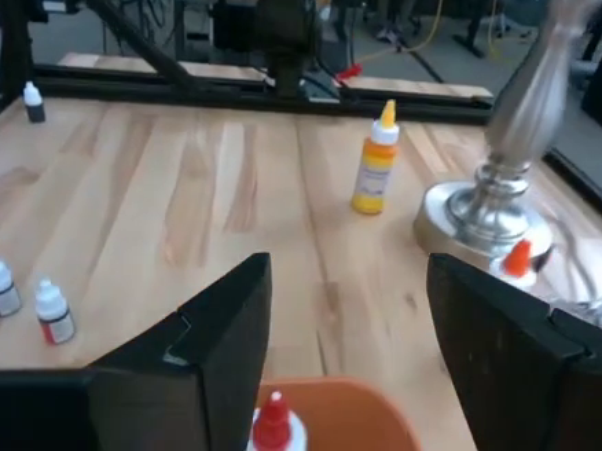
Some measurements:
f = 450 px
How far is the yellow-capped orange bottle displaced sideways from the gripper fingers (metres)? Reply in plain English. Probably 0.050 m to the right.
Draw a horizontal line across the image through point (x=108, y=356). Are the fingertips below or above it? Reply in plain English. The fingertips appear above point (x=108, y=356) in the image.
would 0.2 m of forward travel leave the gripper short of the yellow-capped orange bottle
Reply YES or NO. YES
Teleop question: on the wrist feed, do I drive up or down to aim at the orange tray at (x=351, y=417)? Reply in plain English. Direction: down.
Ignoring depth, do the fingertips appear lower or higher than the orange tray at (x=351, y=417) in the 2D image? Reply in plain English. In the 2D image, the fingertips appear higher than the orange tray at (x=351, y=417).
